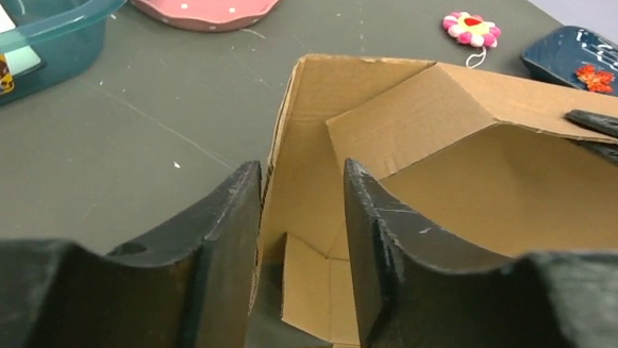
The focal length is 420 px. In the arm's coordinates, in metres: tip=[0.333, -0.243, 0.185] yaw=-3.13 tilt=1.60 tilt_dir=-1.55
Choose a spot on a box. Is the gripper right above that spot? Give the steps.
Box: at (478, 148)
Spot straight below the gripper: (249, 314)
Offset right in the picture ≈ 0.106 m
Offset up in the picture ≈ 0.055 m
Picture right, in the arm's axes = (cos(yaw), sin(yaw)) = (cos(-3.13), sin(-3.13)) = (-1.000, -0.012)
Picture up, in the arm's axes = (-sin(yaw), cos(yaw)) = (0.012, -1.000)
Move = offset right * picture right + offset up * picture up = 0.106 * (-1.000, -0.012) + 0.055 * (0.012, -1.000) = (-0.105, -0.056) m
Target = tip + move = (0.333, -0.243) + (-0.105, -0.056) = (0.228, -0.299) m
Length of the move = sqrt((-0.105)^2 + (-0.056)^2) = 0.119 m
Lined up (within 0.02 m)? 0.119 >= 0.02, so no
